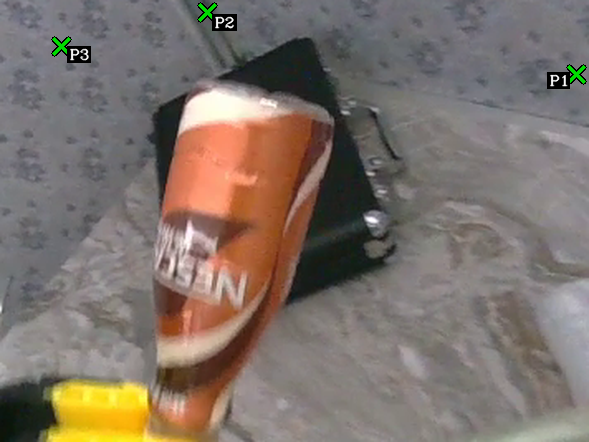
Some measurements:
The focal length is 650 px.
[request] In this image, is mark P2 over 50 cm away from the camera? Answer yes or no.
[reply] yes
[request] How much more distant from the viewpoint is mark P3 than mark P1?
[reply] 14.6 cm
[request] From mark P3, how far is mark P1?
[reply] 53.2 cm
